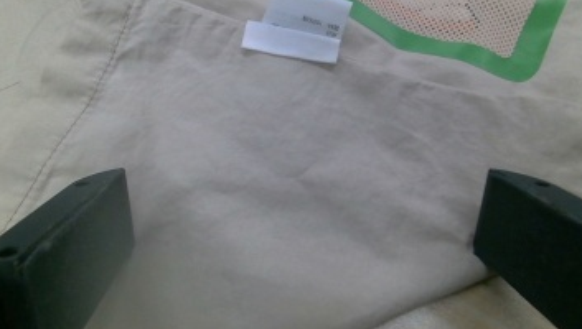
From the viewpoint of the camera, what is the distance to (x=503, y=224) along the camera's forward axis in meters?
0.078

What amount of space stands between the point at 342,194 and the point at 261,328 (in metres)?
0.040

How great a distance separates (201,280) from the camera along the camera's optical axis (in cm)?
8.9

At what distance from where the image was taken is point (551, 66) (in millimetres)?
122

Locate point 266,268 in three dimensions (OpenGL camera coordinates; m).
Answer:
(-0.006, -0.026, -0.091)

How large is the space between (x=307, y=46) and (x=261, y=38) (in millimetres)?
16

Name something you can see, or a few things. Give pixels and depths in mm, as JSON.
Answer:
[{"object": "white label", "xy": [297, 22], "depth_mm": 124}]

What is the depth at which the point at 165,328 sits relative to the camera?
0.277 feet

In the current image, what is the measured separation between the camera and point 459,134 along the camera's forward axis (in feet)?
0.360

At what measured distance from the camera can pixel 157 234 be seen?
0.093 metres

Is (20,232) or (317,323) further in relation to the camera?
(317,323)

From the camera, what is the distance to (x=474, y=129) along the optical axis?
0.111 m

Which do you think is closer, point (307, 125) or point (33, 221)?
point (33, 221)

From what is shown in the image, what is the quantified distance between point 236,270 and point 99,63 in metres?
0.082

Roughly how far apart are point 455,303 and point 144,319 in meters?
0.077

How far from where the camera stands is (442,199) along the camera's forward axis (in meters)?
0.101

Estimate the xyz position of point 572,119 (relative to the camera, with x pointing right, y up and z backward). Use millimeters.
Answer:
(85, 14, -113)
